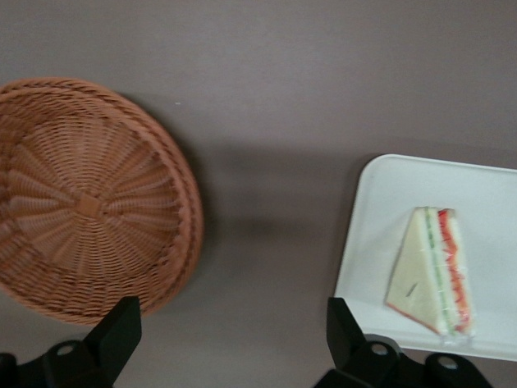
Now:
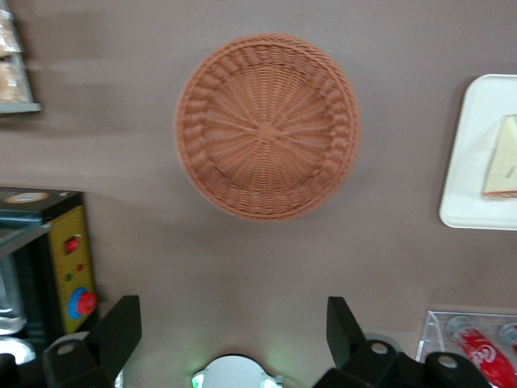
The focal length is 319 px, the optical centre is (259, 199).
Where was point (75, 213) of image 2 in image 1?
out of view
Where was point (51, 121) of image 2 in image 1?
out of view
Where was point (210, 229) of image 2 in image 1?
[34, 316]
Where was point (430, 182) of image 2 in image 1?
[318, 281]
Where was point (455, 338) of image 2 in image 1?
out of view
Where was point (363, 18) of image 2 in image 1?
[220, 62]
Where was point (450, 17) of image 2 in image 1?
[339, 72]
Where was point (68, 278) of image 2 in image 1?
out of view
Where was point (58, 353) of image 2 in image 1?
on the gripper
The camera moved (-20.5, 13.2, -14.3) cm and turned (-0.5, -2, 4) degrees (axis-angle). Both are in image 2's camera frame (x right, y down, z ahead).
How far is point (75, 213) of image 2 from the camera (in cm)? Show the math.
Same point in image 1: out of view, so can't triangulate
Depth by eye ≈ 58.9 cm
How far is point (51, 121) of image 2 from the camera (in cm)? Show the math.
Same point in image 1: out of view, so can't triangulate
Depth by eye ≈ 57.2 cm
